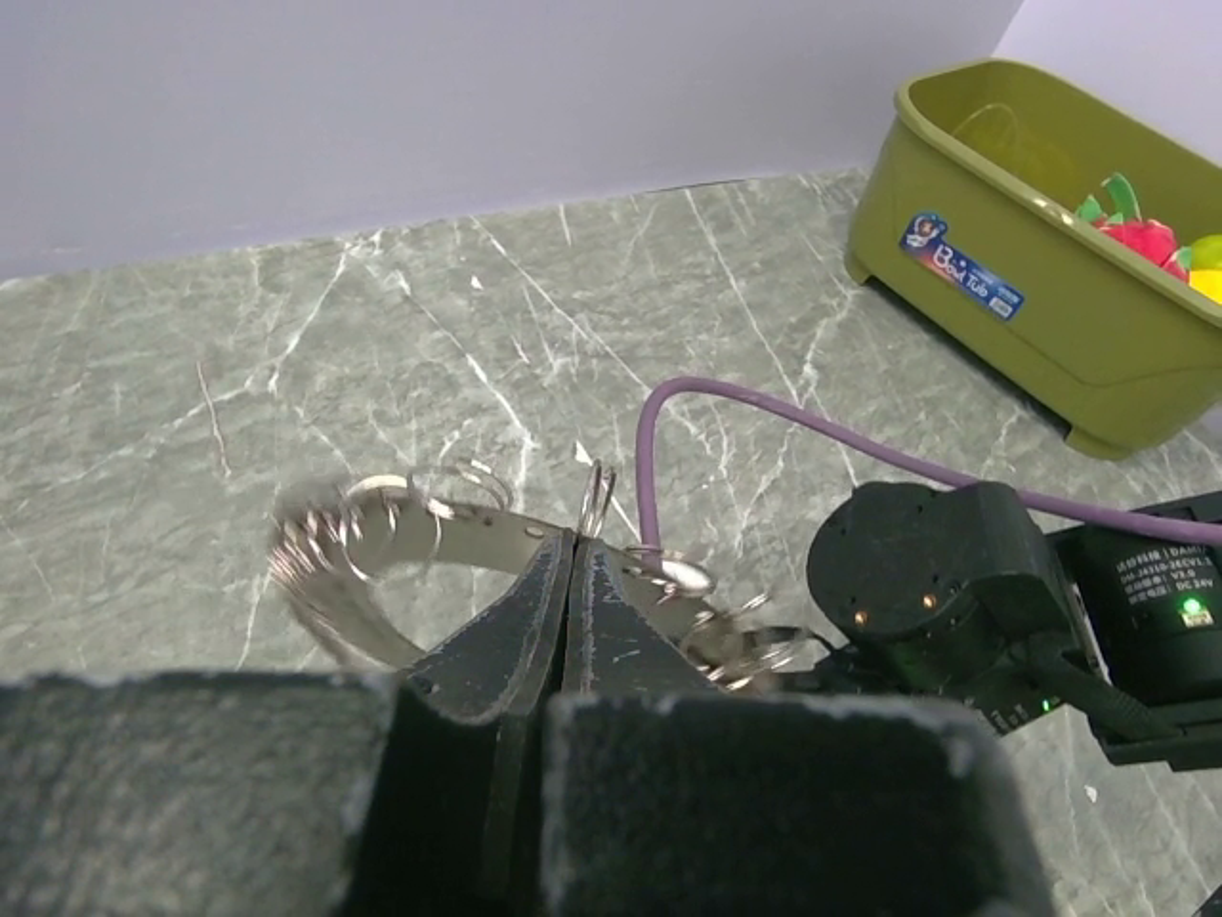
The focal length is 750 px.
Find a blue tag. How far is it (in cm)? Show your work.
Location: (923, 239)
Opposite edges: (909, 226), (1022, 304)
Span in the image = sqrt((1022 - 909)^2 + (304 - 226)^2) = 137 px
True span ≈ 11.8 cm
Depth = focal length * true span / span in the image = 750 * 11.8 / 137 = 64.6 cm
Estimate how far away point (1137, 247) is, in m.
0.572
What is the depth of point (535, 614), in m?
0.100
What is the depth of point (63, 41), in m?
0.447
